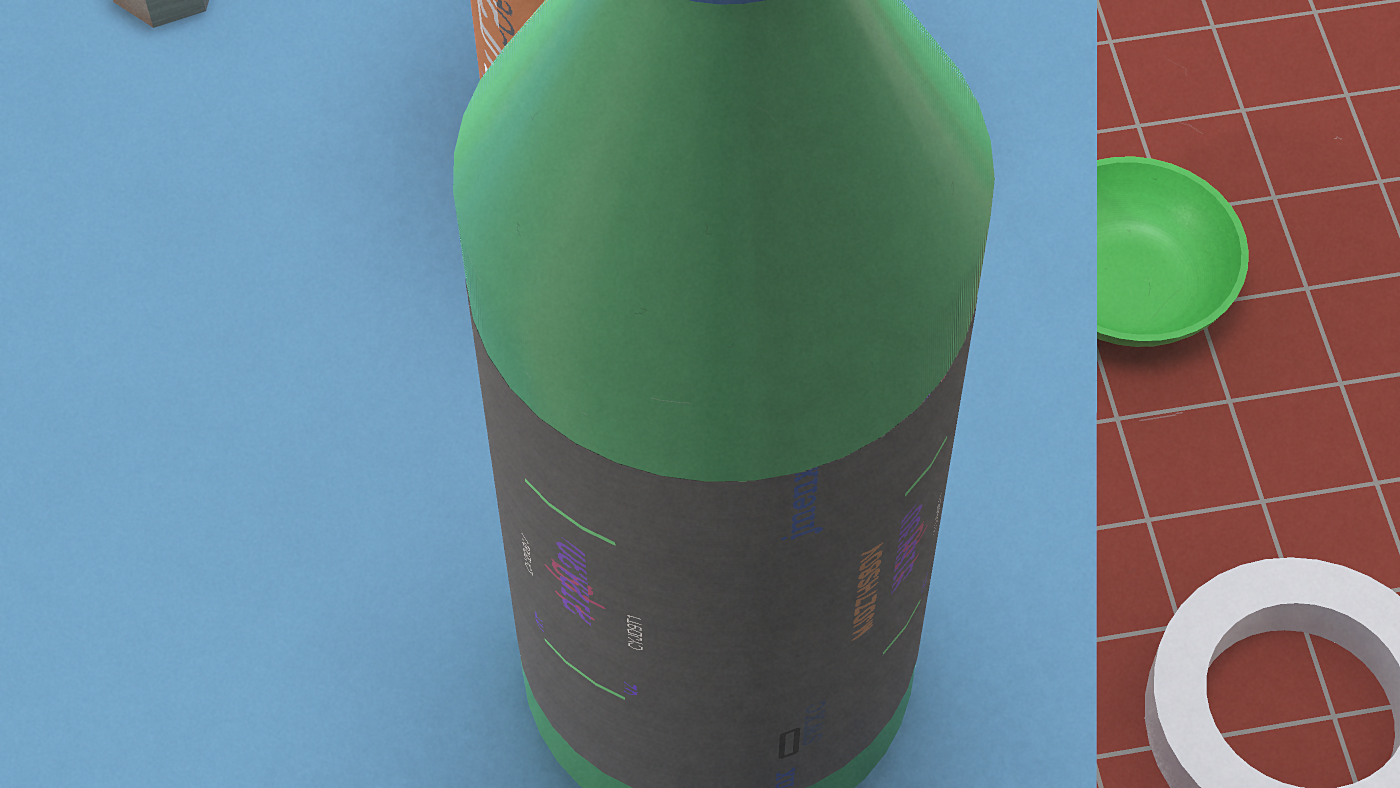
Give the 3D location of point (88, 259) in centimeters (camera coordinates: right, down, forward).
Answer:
(-11.7, -2.6, 49.3)

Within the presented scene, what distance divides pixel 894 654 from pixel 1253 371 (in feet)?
2.287

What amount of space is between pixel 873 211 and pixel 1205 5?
0.904m

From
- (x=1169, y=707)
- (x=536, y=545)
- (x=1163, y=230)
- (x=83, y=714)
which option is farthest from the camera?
(x=1163, y=230)

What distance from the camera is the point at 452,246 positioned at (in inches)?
19.45

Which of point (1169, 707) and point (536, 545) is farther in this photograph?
point (1169, 707)

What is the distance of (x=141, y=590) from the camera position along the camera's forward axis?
0.457m

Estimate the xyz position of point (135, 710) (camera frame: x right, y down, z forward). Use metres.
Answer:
(-0.097, 0.055, 0.445)

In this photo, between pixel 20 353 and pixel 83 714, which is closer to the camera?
pixel 83 714

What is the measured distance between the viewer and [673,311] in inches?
11.91

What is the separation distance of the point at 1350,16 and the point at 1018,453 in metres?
0.755

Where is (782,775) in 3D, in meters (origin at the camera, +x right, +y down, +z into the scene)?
(0.013, 0.061, 0.413)

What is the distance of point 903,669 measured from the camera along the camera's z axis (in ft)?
1.363

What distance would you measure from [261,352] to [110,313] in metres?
0.031

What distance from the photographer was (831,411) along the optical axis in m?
0.316

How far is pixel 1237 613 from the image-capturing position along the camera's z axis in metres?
0.985

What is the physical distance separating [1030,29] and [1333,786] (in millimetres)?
534

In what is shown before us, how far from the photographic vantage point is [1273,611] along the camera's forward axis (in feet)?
3.252

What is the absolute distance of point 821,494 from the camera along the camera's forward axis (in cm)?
33.4

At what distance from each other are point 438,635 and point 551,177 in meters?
0.166

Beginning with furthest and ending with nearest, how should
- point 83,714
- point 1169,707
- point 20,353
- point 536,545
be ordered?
1. point 1169,707
2. point 20,353
3. point 83,714
4. point 536,545

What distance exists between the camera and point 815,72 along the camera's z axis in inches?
11.38

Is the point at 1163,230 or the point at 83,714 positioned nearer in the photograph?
the point at 83,714
